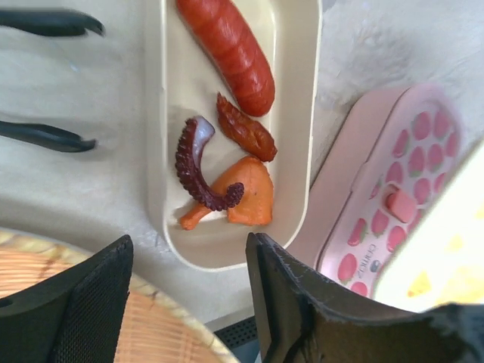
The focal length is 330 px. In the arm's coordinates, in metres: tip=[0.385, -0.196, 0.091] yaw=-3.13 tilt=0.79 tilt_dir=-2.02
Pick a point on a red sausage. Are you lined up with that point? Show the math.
Red sausage: pixel (213, 18)
Going straight down, the gripper lands at: (159, 209)
Error right in the picture: about 0.027 m
Error up in the picture: about 0.111 m
Picture right, in the arm's axes = (cos(yaw), sin(yaw)) = (cos(-3.13), sin(-3.13)) = (-1.000, -0.012)
Picture up, in the arm's axes = (-sin(yaw), cos(yaw)) = (0.012, -1.000)
Move = error right * picture right + error up * picture up = 0.027 * (-1.000, -0.012) + 0.111 * (0.012, -1.000) = (-0.026, -0.111) m
Target = tip + move = (0.385, -0.196) + (-0.026, -0.111) = (0.359, -0.307) m
Distance to move = sqrt((-0.026)^2 + (-0.111)^2) = 0.114 m
Lined up (within 0.02 m)? 0.114 >= 0.02, so no
